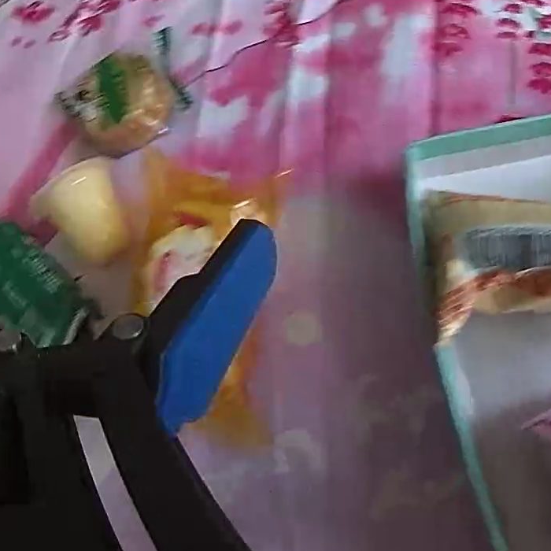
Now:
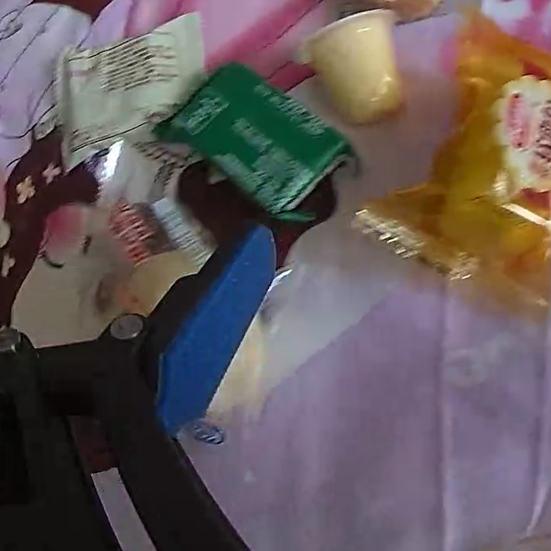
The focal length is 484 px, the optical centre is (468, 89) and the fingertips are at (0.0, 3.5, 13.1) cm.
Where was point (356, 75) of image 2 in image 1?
[80, 227]
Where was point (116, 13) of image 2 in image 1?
out of view
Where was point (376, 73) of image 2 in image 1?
[97, 221]
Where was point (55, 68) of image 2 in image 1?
out of view
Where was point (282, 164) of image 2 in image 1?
[35, 322]
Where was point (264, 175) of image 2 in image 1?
[26, 333]
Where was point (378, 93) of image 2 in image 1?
[101, 239]
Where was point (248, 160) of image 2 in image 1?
[15, 320]
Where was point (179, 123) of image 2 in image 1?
out of view
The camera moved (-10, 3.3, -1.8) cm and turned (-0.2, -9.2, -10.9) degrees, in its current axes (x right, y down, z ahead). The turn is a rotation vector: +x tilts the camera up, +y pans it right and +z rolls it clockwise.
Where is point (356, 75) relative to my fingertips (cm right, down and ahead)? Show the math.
Same point in image 1: (80, 227)
Lens distortion: too large to triangulate
Estimated depth: about 18.9 cm
Right of the camera = (x - centre x) * depth / focal length = (356 - 468) * 18.9 / 484 = -4.4 cm
Down from the camera = (y - centre y) * depth / focal length = (75 - 89) * 18.9 / 484 = -0.5 cm
Offset = (right, down, depth) - fingertips = (-4.4, -0.5, 18.9) - (0.0, 3.5, 13.1) = (-4.4, -4.0, 5.8) cm
Would the fingertips close on that exact spot? no
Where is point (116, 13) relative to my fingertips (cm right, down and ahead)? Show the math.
Same point in image 1: out of view, so can't triangulate
Estimated depth: about 21.2 cm
Right of the camera: about -19.4 cm
Down from the camera: about -4.2 cm
Offset = (right, down, depth) - fingertips = (-19.4, -4.2, 21.2) - (0.0, 3.5, 13.1) = (-19.4, -7.7, 8.1) cm
Would the fingertips close on that exact spot? no
